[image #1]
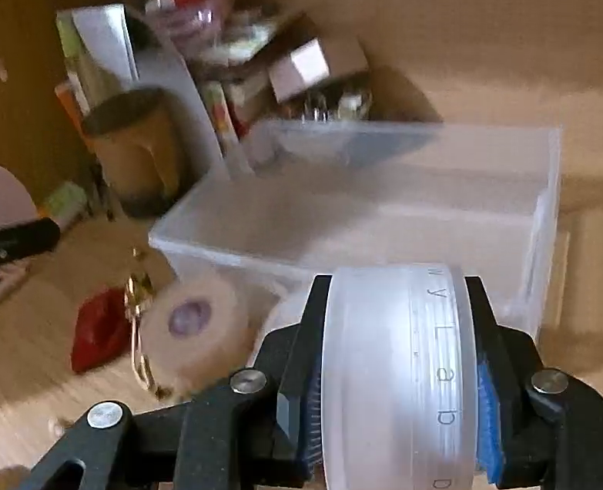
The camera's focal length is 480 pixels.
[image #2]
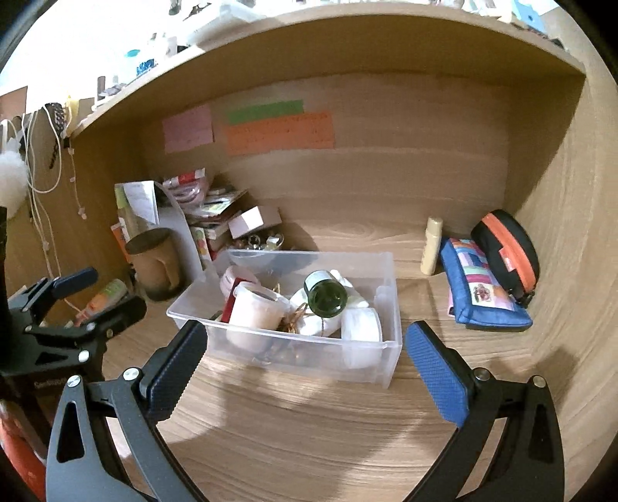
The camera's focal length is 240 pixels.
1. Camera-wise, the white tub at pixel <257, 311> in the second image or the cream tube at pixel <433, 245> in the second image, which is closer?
The white tub
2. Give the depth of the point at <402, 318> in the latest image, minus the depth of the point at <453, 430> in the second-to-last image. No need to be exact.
23 cm
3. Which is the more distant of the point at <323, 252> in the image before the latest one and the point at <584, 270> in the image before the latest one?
The point at <323, 252> in the image before the latest one
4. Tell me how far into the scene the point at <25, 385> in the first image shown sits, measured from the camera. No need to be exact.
35 cm
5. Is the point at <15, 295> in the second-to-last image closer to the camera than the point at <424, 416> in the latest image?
No
